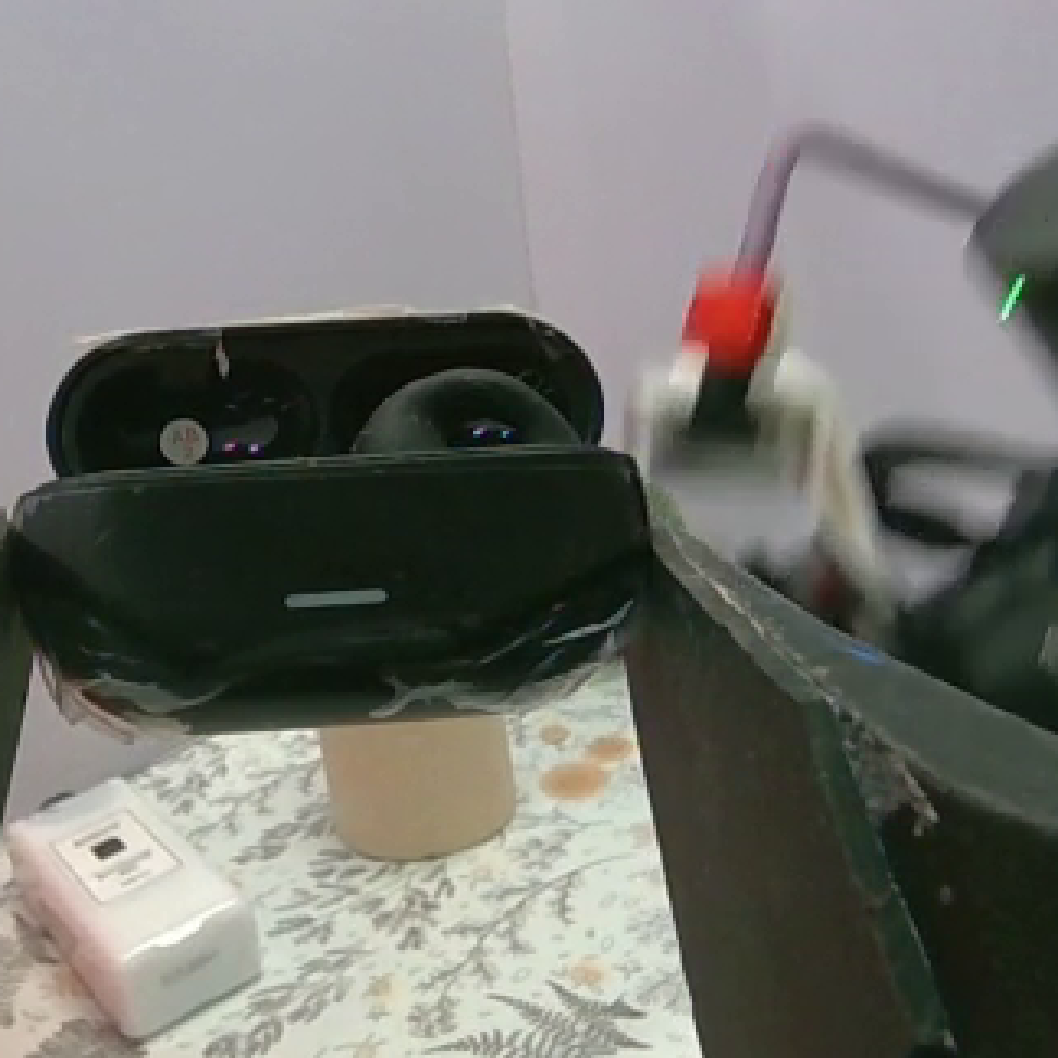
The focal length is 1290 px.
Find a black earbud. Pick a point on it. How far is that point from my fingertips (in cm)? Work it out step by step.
Where the fingertips would meet: at (331, 546), depth ≈ 14.9 cm
Black earbud: at (468, 409), depth ≈ 14.5 cm
Ahead = object depth - fingertip depth = 14.5 - 14.9 = -0.4 cm
Right of the fingertips ≈ 1.5 cm
Down from the fingertips ≈ -1.6 cm
Straight-line distance = √(ahead² + right² + down²) = √((-0.4)² + 1.5² + (-1.6)²) = 2.2 cm
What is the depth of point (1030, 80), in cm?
72.3
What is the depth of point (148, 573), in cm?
12.6
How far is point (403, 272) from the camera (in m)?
0.979
